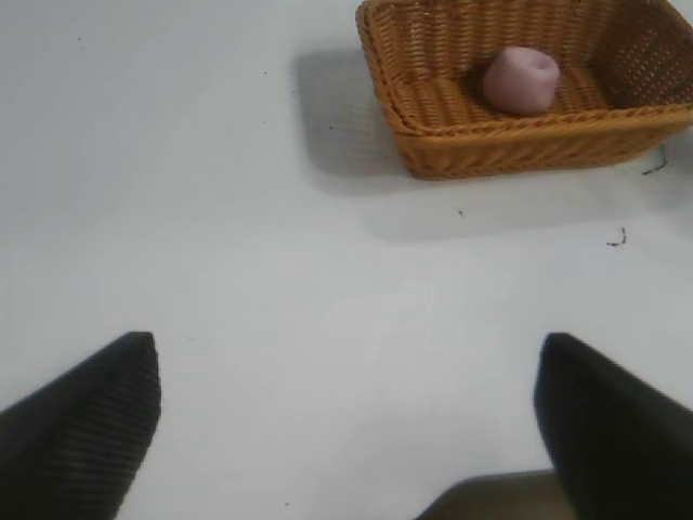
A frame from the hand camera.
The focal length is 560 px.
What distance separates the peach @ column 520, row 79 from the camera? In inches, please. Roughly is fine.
Close to 18 in.
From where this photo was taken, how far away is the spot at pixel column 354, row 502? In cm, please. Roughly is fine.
Depth: 30 cm.
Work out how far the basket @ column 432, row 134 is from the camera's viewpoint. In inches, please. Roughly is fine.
It's 14 in away.
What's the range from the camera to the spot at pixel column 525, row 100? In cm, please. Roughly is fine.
Approximately 46 cm.
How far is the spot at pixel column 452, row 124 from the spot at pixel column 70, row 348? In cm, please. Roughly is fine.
Close to 33 cm.
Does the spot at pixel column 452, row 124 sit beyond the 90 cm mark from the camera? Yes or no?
No.
